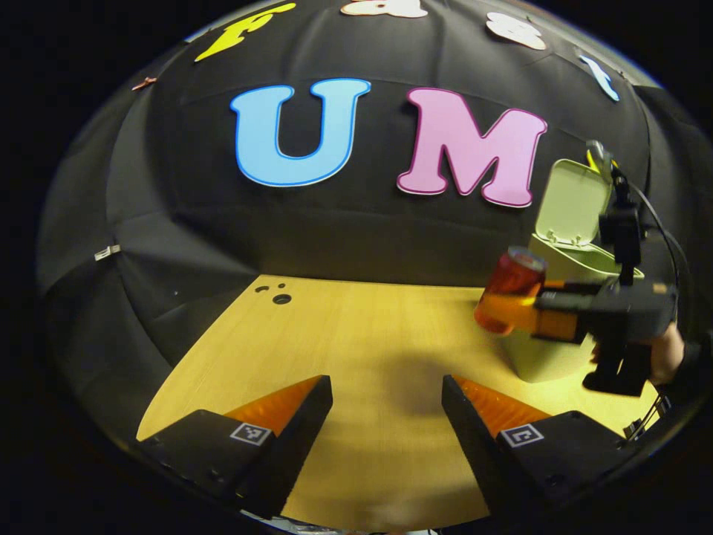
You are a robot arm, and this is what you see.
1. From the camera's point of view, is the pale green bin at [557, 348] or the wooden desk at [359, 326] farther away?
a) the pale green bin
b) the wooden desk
b
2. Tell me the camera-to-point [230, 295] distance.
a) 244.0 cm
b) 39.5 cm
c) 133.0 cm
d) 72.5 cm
d
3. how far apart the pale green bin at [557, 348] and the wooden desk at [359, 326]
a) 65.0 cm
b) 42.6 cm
b
